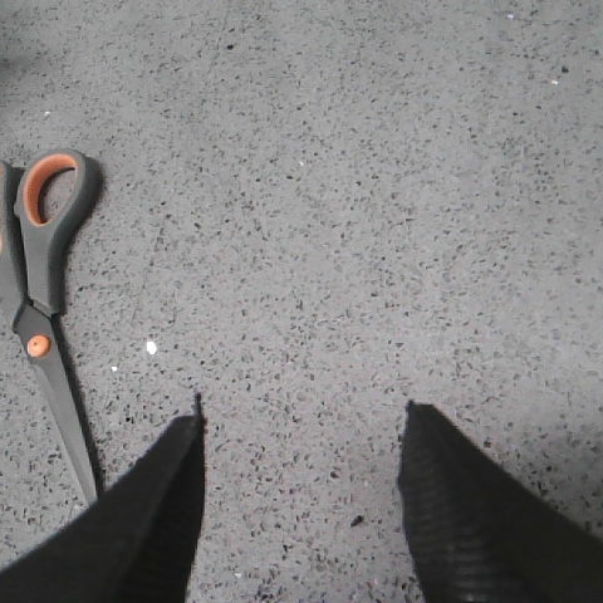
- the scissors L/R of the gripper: left
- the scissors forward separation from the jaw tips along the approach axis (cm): 18.5
